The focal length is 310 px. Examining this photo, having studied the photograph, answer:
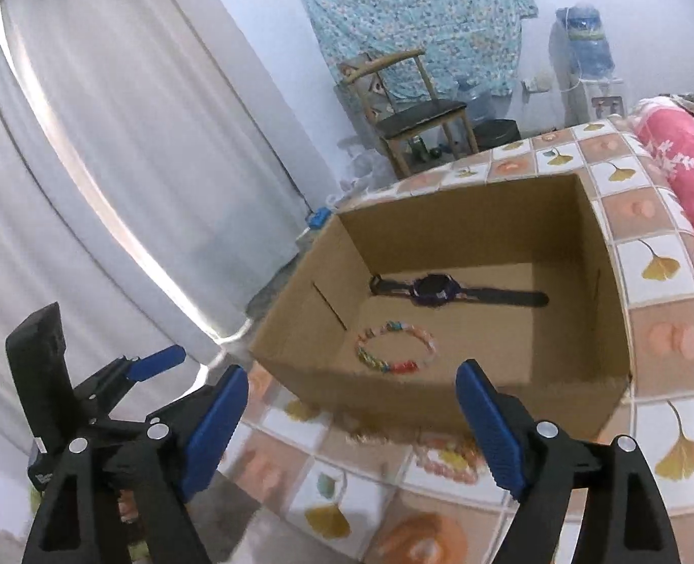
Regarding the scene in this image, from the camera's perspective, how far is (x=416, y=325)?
13.45 inches

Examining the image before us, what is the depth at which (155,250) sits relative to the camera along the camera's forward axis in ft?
3.764

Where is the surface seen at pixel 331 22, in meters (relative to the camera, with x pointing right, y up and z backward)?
(-0.100, 1.593, -1.424)

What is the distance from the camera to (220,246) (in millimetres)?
1417

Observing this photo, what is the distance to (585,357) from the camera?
0.211 m

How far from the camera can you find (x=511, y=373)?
9.65 inches

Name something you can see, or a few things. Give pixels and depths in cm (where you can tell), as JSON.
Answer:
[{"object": "tiled table", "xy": [658, 317]}, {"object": "flat watch", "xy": [435, 290], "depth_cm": 35.2}, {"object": "cardboard box", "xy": [602, 302], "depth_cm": 18.1}]

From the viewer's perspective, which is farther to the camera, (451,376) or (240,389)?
(451,376)

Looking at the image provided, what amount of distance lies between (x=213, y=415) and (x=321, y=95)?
1.939 m

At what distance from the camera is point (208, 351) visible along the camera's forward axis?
1.337m

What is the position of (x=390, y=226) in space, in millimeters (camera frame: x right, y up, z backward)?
(56, 71, -389)

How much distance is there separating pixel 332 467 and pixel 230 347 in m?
1.230

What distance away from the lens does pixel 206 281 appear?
4.440ft

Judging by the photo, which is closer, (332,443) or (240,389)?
(240,389)

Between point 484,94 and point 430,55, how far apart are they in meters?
0.386

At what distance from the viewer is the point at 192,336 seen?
1.274 m

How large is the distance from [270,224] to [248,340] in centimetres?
65.8

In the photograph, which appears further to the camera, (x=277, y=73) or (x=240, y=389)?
(x=277, y=73)
